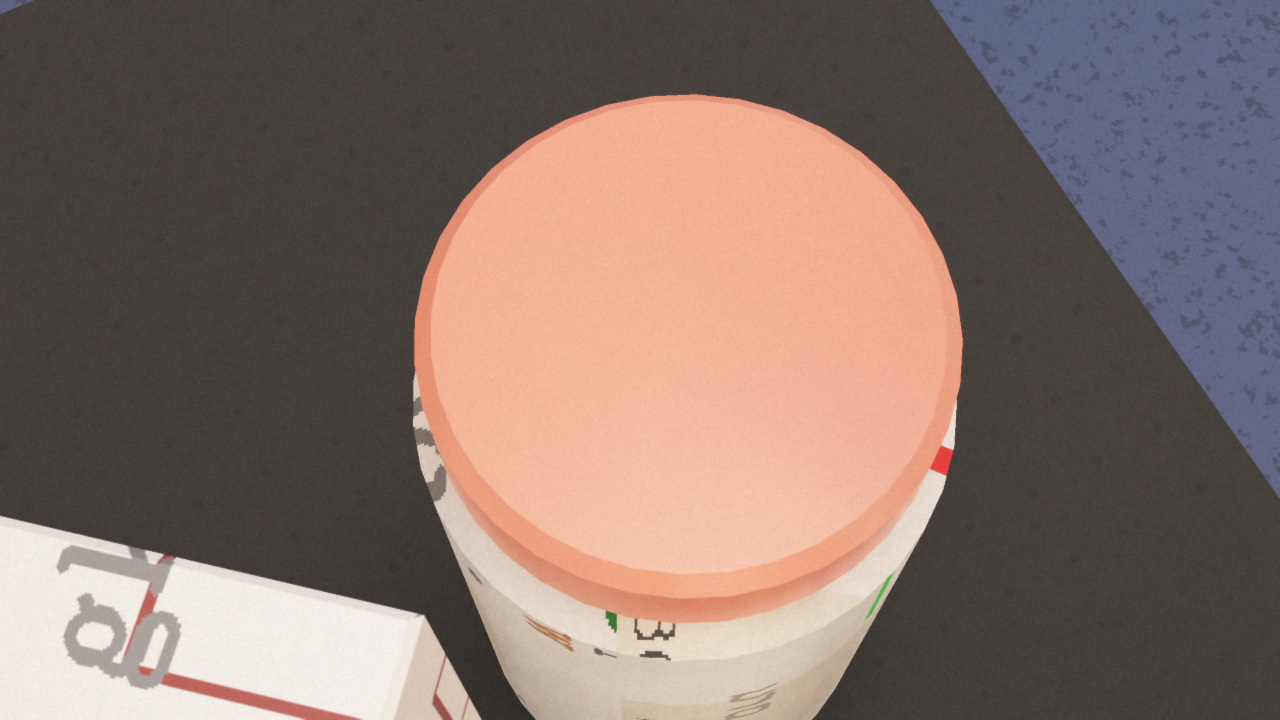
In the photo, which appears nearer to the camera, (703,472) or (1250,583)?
(703,472)

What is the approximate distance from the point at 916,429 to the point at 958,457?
12.9 centimetres

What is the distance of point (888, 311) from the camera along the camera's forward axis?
0.171 m

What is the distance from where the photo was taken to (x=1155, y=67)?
113.1cm

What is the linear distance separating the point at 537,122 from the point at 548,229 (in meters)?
0.147

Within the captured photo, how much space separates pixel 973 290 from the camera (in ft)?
0.997

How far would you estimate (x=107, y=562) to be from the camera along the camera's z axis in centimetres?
11.1

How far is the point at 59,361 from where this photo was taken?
0.299 m

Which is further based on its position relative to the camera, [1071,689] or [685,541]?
[1071,689]

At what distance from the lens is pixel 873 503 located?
16.3cm

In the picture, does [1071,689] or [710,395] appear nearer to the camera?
[710,395]

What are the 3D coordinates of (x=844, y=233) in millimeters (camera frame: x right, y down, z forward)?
(22, -14, 175)

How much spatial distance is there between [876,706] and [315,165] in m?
0.149

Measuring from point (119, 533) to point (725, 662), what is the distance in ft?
0.487

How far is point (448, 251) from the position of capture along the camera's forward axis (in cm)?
17.4

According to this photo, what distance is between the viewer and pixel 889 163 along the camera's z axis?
315 mm

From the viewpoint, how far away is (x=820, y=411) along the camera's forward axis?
6.57 inches

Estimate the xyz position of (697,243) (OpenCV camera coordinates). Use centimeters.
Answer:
(0.6, -1.3, 17.5)

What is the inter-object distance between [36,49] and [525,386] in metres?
0.203

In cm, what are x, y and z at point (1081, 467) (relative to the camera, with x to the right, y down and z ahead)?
(8.0, 2.0, 29.0)

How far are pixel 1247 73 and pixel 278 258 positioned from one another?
3.209 ft
